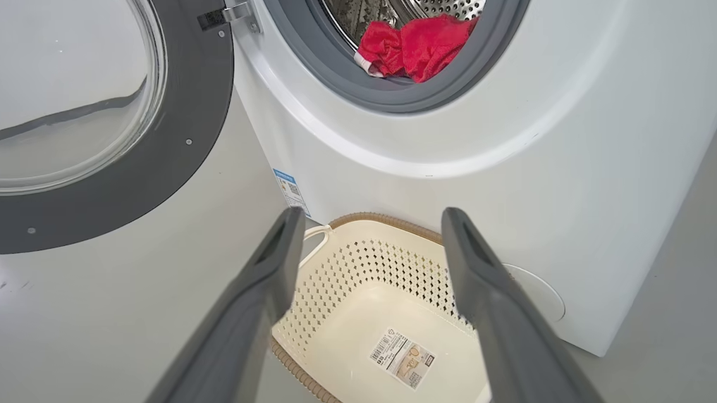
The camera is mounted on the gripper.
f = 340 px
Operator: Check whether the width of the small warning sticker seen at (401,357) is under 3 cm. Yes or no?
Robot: no
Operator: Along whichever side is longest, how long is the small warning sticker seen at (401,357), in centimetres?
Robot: I make the small warning sticker seen at (401,357) about 8.0 cm.
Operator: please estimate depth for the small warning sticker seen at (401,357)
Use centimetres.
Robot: About 49.2 cm.
